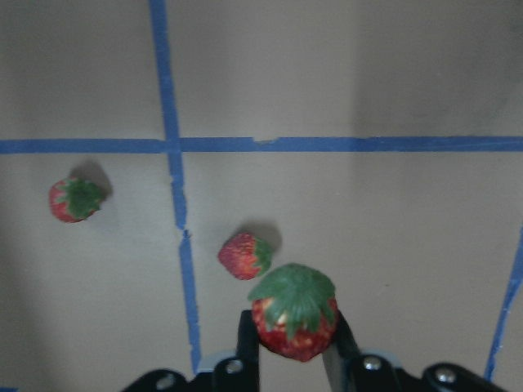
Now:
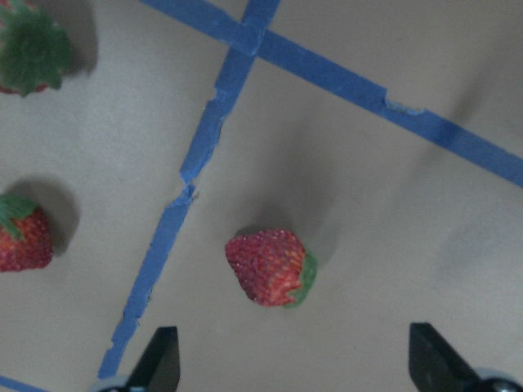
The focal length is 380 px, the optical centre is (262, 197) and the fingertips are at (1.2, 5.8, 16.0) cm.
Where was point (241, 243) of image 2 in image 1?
[222, 250]
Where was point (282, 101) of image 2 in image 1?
[205, 167]
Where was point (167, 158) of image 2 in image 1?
[166, 220]
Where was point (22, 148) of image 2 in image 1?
[96, 246]
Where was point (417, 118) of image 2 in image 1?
[276, 143]
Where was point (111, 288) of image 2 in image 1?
[174, 309]
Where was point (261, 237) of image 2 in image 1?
[230, 241]
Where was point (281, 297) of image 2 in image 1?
[250, 270]
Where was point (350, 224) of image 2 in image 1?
[279, 213]
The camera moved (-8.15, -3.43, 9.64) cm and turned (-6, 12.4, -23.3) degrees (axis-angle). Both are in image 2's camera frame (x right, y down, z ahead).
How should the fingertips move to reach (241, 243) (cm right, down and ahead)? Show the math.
Same point in image 1: (222, 250)
Lens distortion: small
With the camera's turn undone = (222, 250) rotated by (6, -12.4, 23.3) degrees = (128, 174)
Shift in x = 128 - 241 = -113 px
Pixels from centre = 128 - 262 = -134 px
Depth = (focal length × move right - pixels from centre × move ahead) / shift = (380 × (-8.15) - (-134) × 9.64) / (-113) = (-3097 - (-1291.76)) / (-113) = -1805.24 / (-113) = 16.0 cm
Right of the camera = (x - centre x) × depth / focal length = (241 - 262) × 16.0 / 380 = -0.9 cm
Down from the camera = (y - centre y) × depth / focal length = (243 - 197) × 16.0 / 380 = 1.9 cm
Offset = (right, down, depth) - fingertips = (-0.9, 1.9, 16.0) - (1.2, 5.8, 16.0) = (-2.1, -3.9, 0.0) cm
Between the fingers? no
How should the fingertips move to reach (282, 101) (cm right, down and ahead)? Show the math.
Same point in image 1: (205, 167)
Lens distortion: small
With the camera's turn undone = (205, 167) rotated by (6, -12.4, 23.3) degrees = (144, 86)
Shift in x = 144 - 282 = -138 px
Pixels from centre = 144 - 262 = -118 px
Depth = (focal length × move right - pixels from centre × move ahead) / shift = (380 × (-8.15) - (-118) × 9.64) / (-138) = (-3097 - (-1137.52)) / (-138) = -1959.48 / (-138) = 14.2 cm
Right of the camera = (x - centre x) × depth / focal length = (282 - 262) × 14.2 / 380 = 0.7 cm
Down from the camera = (y - centre y) × depth / focal length = (101 - 197) × 14.2 / 380 = -3.6 cm
Offset = (right, down, depth) - fingertips = (0.7, -3.6, 14.2) - (1.2, 5.8, 16.0) = (-0.5, -9.4, -1.8) cm
Between the fingers? no
